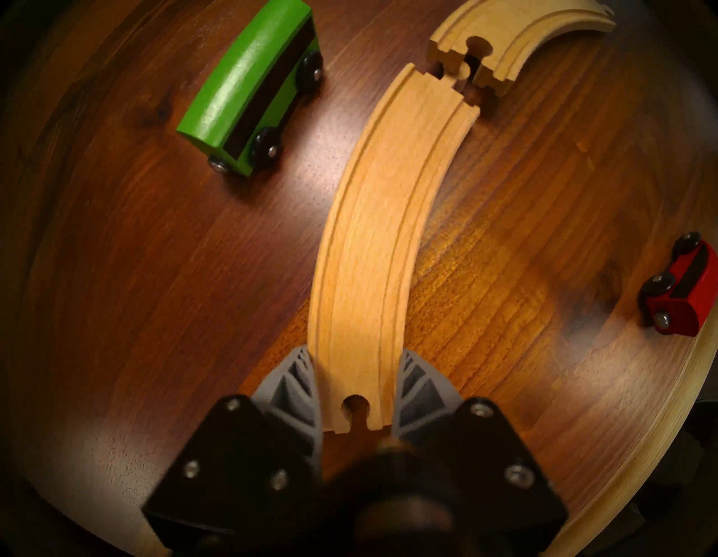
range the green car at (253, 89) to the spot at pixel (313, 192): 4.8 cm
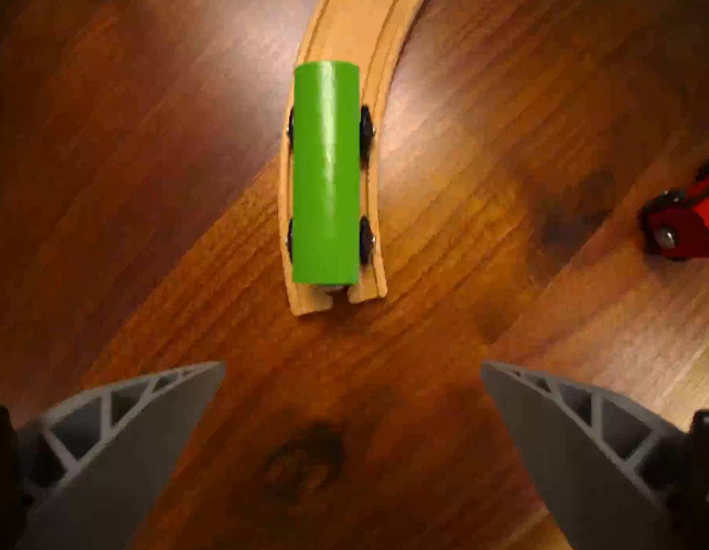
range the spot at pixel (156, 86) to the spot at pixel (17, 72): 8.7 cm
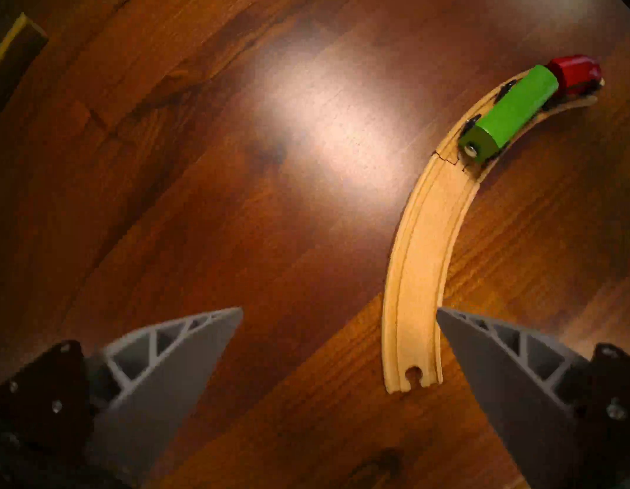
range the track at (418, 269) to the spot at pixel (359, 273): 4.1 cm
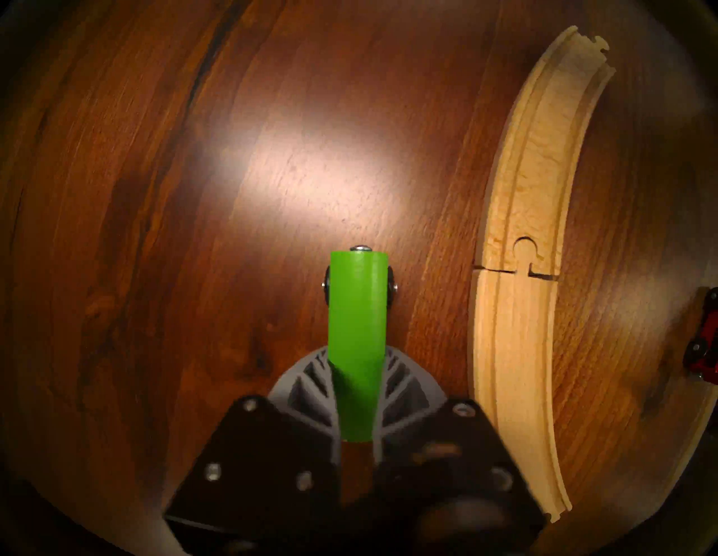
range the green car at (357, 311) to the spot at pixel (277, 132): 10.1 cm
